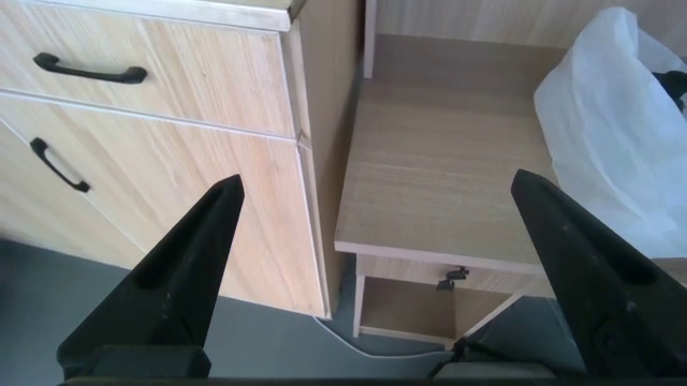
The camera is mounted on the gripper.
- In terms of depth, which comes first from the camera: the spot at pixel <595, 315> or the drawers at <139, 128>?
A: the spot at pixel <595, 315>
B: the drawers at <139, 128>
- A
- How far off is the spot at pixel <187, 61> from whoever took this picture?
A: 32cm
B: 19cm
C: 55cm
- A
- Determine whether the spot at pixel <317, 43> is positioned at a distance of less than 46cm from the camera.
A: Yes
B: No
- A
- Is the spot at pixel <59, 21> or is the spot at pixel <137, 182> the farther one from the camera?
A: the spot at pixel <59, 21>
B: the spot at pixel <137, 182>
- B
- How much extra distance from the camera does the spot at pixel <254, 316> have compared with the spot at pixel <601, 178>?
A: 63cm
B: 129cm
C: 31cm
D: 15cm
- A
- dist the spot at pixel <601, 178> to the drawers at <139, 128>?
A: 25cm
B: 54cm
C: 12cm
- B
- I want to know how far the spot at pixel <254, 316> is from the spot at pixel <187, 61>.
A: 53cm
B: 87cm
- B
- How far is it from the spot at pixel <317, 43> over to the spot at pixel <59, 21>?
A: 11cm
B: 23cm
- B
